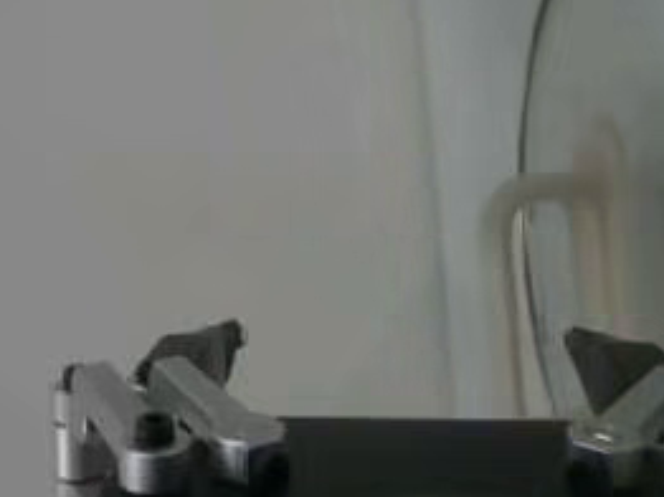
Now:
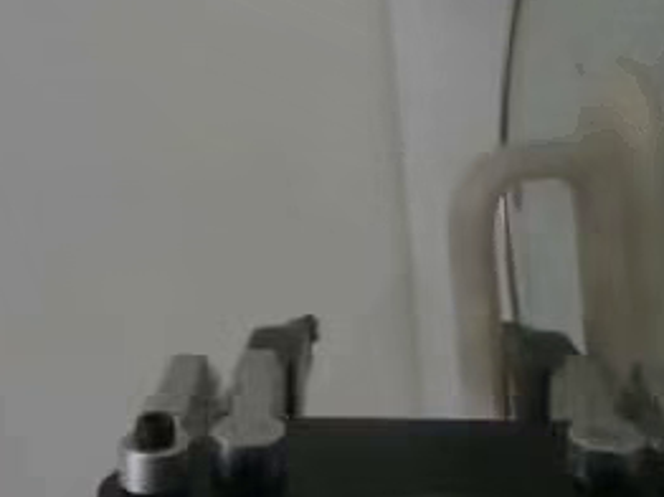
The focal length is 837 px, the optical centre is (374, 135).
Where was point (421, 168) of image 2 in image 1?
[452, 183]
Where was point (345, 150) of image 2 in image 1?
[386, 167]
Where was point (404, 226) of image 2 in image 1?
[436, 233]
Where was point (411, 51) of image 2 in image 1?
[444, 83]
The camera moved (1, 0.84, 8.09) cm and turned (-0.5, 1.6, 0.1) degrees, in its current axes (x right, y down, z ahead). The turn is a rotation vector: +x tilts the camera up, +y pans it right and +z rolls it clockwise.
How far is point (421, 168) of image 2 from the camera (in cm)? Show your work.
Same point in image 1: (452, 183)
Lens distortion: small
Without the rotation = (452, 183) rotated by (0.5, -1.6, -0.1) degrees = (429, 175)
Shift in x = 429 - 421 = 8 px, too small to triangulate
Estimated depth: about 49.5 cm
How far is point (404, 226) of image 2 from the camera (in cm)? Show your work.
Same point in image 1: (436, 233)
Lens distortion: small
Without the rotation = (436, 233) rotated by (0.5, -1.6, -0.1) degrees = (413, 225)
Shift in x = 413 - 404 = 9 px, too small to triangulate
Estimated depth: about 53.7 cm
